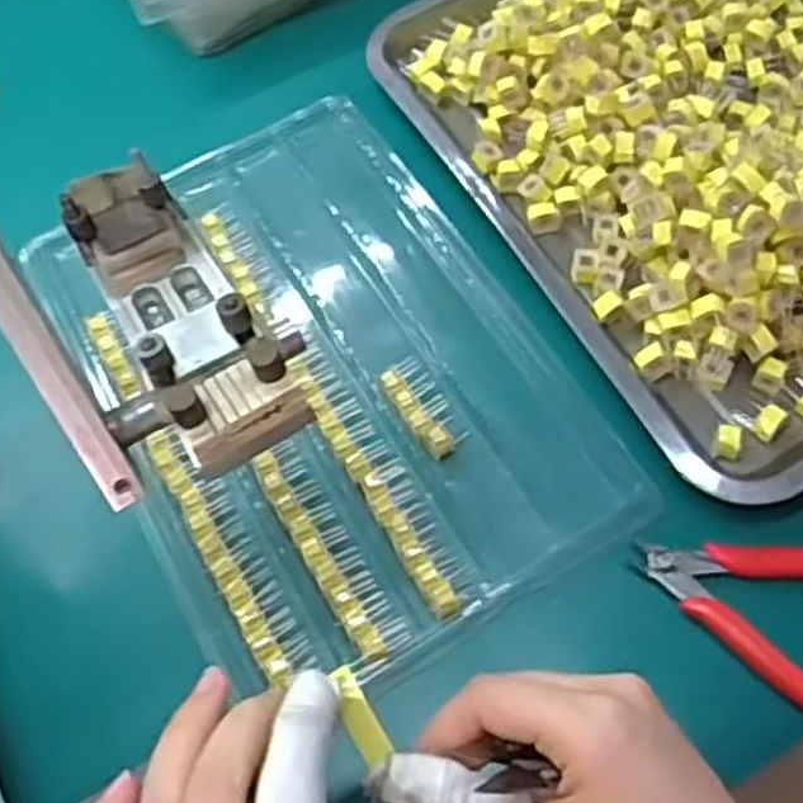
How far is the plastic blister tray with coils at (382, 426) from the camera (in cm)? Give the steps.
Endpoints: (115, 167), (427, 661)
True size ≈ 30.7 cm
Size in the image = √((427 − 115)² + (661 − 167)²) = 584 px
Focal length ≈ 980 px
Depth = focal length × true size / size in the image = 980 × 30.7 / 584 = 51.5 cm
